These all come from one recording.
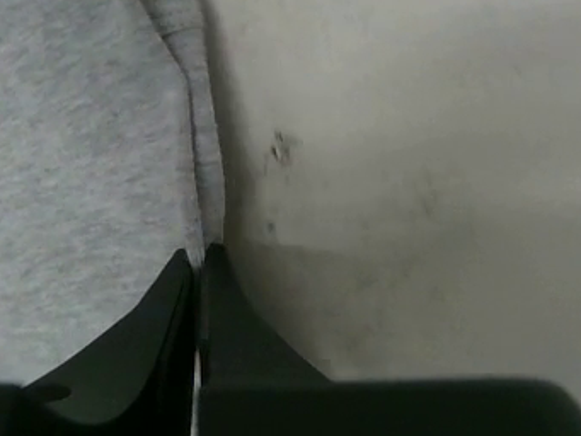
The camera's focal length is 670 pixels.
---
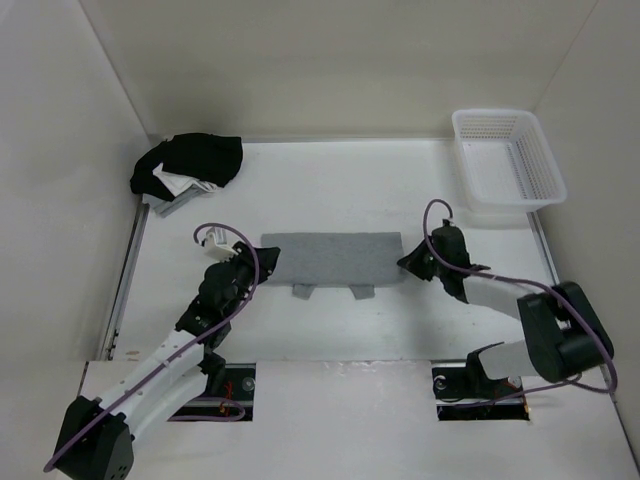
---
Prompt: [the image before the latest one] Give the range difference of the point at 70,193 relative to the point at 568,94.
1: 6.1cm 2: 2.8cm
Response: 1

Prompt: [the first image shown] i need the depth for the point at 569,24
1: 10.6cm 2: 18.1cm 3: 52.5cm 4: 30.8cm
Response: 1

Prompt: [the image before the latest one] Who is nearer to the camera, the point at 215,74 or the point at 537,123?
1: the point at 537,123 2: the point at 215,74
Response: 1

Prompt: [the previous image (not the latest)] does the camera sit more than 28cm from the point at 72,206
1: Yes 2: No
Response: 2

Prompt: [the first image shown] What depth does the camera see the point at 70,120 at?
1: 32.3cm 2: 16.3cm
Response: 2

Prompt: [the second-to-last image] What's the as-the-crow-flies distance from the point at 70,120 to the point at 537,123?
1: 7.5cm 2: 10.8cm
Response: 2

